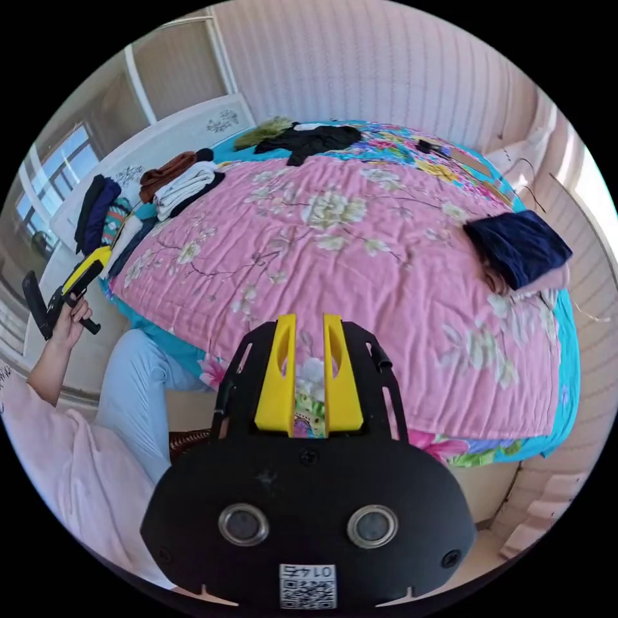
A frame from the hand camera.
depth of point (237, 318)
No need to be exact.
37 cm.
Roughly how far is point (196, 364) from point (272, 188) in the actual scene? No need to be exact.
65 cm.
Which of point (272, 188) and point (411, 217) is at the greater distance from the camera?
Point (272, 188).
How far away does point (357, 246) sit from the point where this was shot? No need to be exact.
39 cm.
Report the depth value at point (346, 279). No need to be exact.
37 cm.
Compute the depth of point (196, 364) in camera coordinates. No need to be exact.
38 cm.
Give the 3D distance separating point (237, 318) and point (411, 217). No need to be exact.
54 cm.
Checking: how far is point (346, 279) from point (357, 246)? No need to be exact.
10 cm.
